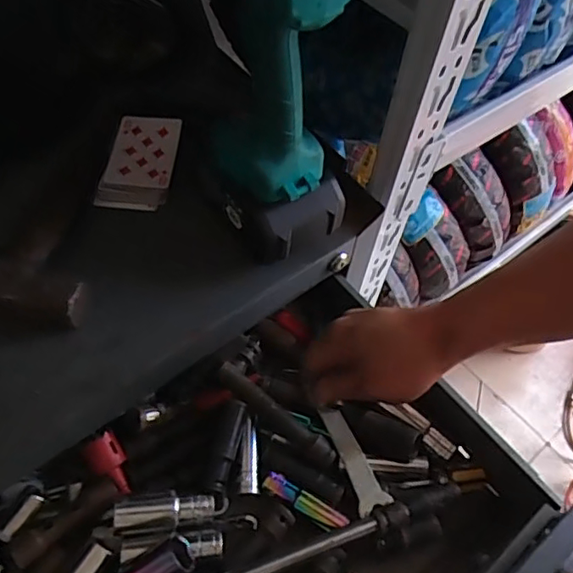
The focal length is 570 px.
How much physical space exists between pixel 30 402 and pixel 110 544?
141 mm

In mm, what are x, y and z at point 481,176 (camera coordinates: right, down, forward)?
(293, -165, 854)

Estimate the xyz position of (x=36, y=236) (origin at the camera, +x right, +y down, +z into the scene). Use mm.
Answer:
(-205, -41, 466)

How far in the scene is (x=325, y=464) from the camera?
0.494 meters

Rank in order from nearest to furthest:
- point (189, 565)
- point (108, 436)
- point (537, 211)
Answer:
1. point (189, 565)
2. point (108, 436)
3. point (537, 211)

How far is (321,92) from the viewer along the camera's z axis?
1.920 ft

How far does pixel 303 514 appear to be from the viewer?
47.7 centimetres

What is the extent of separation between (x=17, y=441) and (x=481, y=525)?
388mm

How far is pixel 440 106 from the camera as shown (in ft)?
1.485

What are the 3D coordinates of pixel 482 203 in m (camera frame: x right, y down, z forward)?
(0.302, -0.127, 0.873)

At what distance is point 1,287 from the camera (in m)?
0.411

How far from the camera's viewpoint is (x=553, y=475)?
1236 mm

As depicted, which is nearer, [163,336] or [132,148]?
[163,336]

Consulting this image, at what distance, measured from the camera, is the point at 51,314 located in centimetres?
41.7

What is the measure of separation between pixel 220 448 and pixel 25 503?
0.514 ft

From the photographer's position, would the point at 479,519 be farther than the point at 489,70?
Yes

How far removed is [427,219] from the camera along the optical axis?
80.6cm

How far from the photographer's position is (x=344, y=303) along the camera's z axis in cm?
57.9

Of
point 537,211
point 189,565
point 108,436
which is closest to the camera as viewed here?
point 189,565

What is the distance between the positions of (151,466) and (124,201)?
0.758 ft

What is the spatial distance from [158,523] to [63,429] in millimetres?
114

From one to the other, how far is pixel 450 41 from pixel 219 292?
0.250 meters
